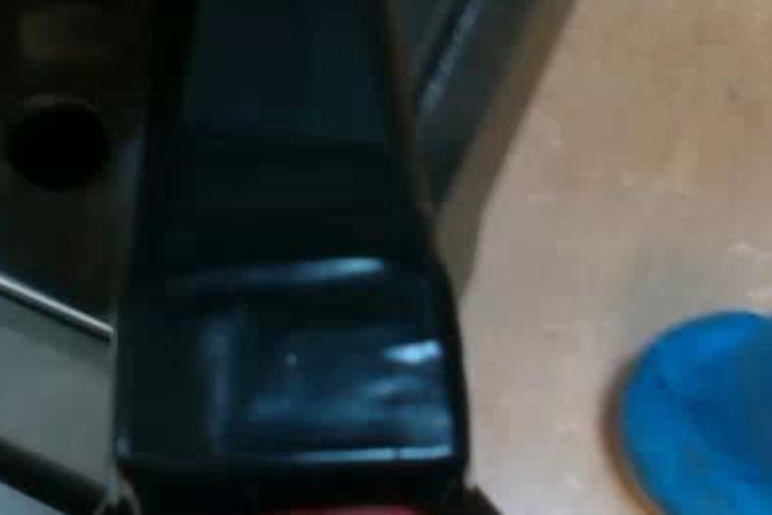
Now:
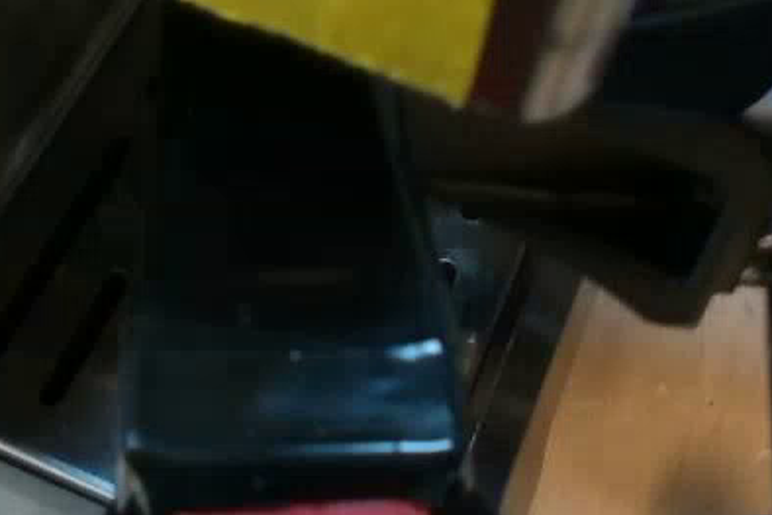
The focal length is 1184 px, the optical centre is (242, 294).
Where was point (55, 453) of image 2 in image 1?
out of view
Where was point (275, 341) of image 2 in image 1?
moved
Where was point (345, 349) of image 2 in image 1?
moved
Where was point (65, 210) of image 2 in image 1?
out of view
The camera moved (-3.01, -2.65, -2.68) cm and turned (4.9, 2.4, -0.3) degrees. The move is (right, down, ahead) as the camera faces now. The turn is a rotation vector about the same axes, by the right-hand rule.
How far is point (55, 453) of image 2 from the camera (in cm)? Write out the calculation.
Match in image 1: out of view, so can't triangulate
Depth by eye ≈ 23.3 cm
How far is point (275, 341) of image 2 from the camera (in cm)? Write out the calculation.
Match in image 1: it moved, so can't triangulate
Depth by eye ≈ 8.4 cm
